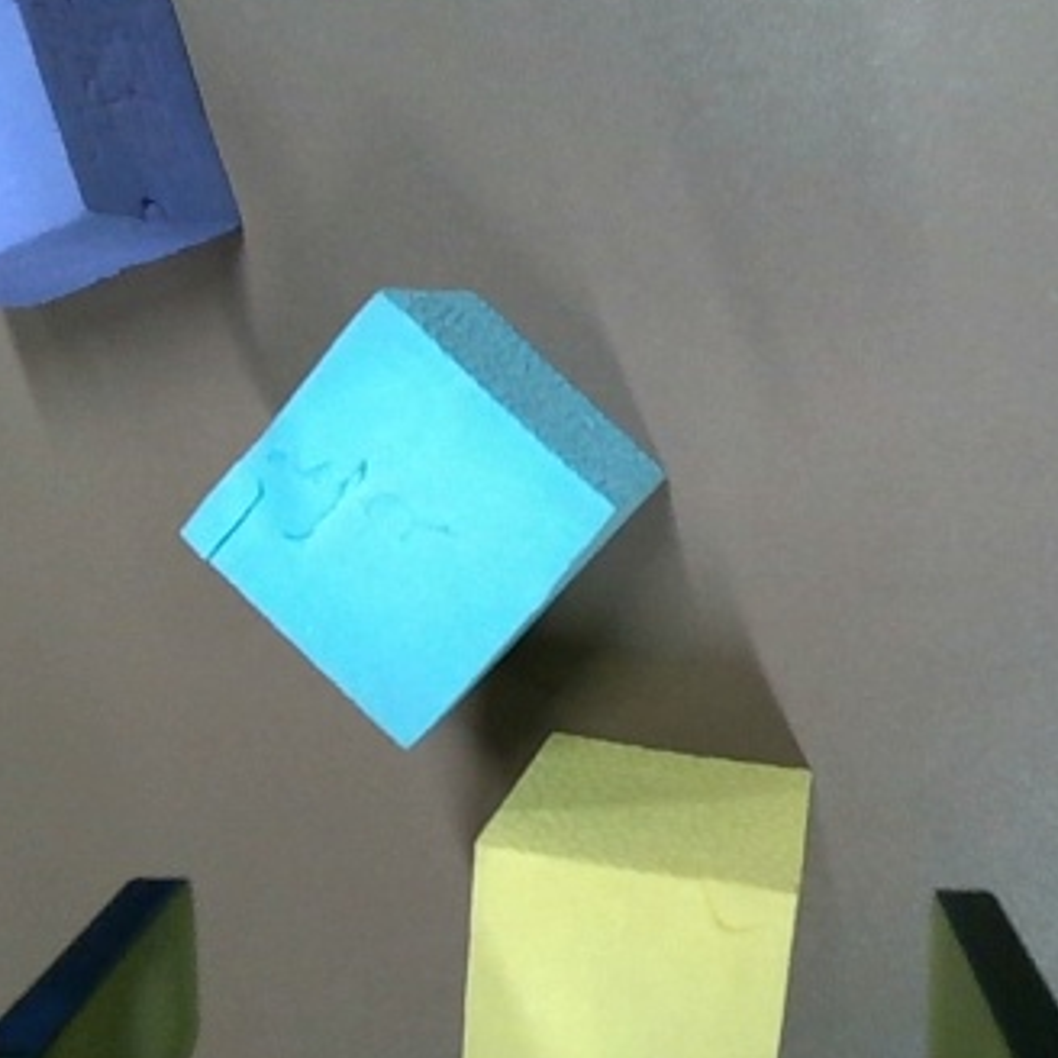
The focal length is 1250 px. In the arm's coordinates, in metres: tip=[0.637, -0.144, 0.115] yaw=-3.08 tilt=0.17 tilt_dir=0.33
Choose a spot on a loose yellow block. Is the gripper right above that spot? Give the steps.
Loose yellow block: at (643, 1004)
Where the gripper would land: (682, 686)
Error right in the image ~ 0.000 m
Error up in the image ~ -0.043 m
Image right, in the arm's axes = (cos(yaw), sin(yaw)) = (cos(-3.08), sin(-3.08)) = (-0.998, -0.062)
Image up, in the arm's axes = (-sin(yaw), cos(yaw)) = (0.062, -0.998)
Move = error right * image right + error up * image up = 0.000 * (-0.998, -0.062) + (-0.043) * (0.062, -0.998) = (-0.003, 0.043) m
New position = tip + move = (0.637, -0.144) + (-0.003, 0.043) = (0.634, -0.101) m
Length of the move = sqrt((-0.003)**2 + 0.043**2) = 0.043 m
Lined up (within 0.02 m)? 0.043 >= 0.02, so no
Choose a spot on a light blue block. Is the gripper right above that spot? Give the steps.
Light blue block: at (420, 508)
Where the gripper would land: (682, 686)
Error right in the image ~ -0.038 m
Error up in the image ~ 0.049 m
Image right, in the arm's axes = (cos(yaw), sin(yaw)) = (cos(-3.08), sin(-3.08)) = (-0.998, -0.062)
Image up, in the arm's axes = (-sin(yaw), cos(yaw)) = (0.062, -0.998)
Move = error right * image right + error up * image up = -0.038 * (-0.998, -0.062) + 0.049 * (0.062, -0.998) = (0.041, -0.047) m
New position = tip + move = (0.637, -0.144) + (0.041, -0.047) = (0.678, -0.191) m
Length of the move = sqrt(0.041**2 + (-0.047)**2) = 0.062 m
Lined up (within 0.02 m)? 0.062 >= 0.02, so no
